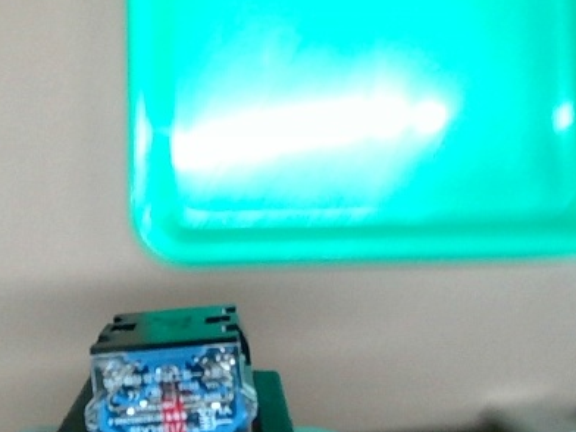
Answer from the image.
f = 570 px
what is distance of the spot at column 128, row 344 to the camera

The spot at column 128, row 344 sits 12.6 cm from the camera.

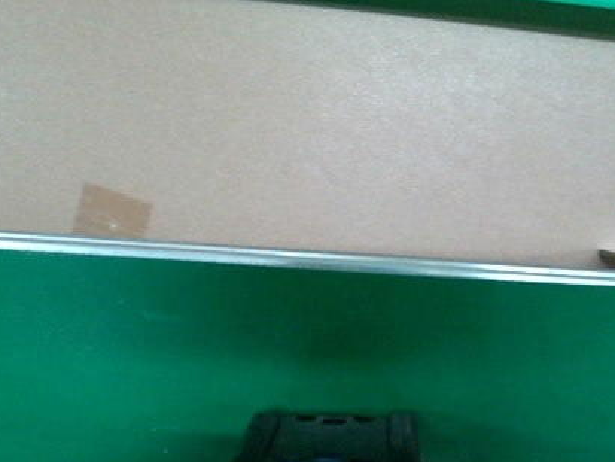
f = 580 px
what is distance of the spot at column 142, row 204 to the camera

The spot at column 142, row 204 sits 23.6 cm from the camera.

